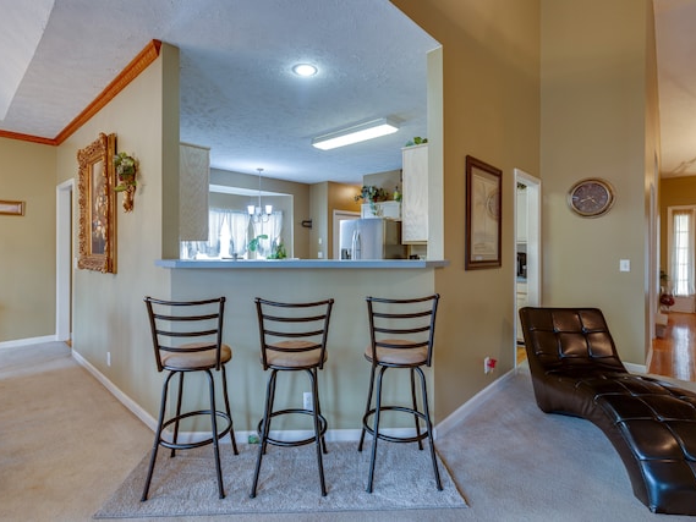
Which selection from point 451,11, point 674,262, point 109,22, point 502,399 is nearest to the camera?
point 109,22

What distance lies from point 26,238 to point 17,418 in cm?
280

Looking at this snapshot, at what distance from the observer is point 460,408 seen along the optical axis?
2.82 metres

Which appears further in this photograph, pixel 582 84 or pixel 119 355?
pixel 582 84

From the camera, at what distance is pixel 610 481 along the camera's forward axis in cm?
210

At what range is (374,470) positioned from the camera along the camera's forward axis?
2.10 m

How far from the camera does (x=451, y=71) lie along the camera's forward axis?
2.71m

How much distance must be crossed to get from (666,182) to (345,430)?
931cm

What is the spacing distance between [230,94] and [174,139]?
1.10 metres

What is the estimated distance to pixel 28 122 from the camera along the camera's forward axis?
13.3 ft

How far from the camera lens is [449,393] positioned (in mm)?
2691

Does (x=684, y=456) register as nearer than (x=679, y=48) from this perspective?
Yes

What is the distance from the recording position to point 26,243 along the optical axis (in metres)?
4.58

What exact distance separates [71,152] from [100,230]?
5.60 feet

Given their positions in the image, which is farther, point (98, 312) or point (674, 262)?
point (674, 262)

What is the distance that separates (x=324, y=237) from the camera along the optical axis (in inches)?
303

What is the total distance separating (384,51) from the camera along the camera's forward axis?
2670 millimetres

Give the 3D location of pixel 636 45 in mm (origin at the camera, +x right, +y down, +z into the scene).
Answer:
(2777, -2075, 3739)

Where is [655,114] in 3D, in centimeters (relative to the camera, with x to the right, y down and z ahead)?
(373, -179, 473)

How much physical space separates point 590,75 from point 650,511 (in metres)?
3.94

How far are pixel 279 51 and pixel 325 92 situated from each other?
772 mm

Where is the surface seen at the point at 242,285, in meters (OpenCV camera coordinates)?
(-0.66, 0.15, 2.36)

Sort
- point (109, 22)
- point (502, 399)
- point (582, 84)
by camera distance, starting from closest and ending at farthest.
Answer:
1. point (109, 22)
2. point (502, 399)
3. point (582, 84)
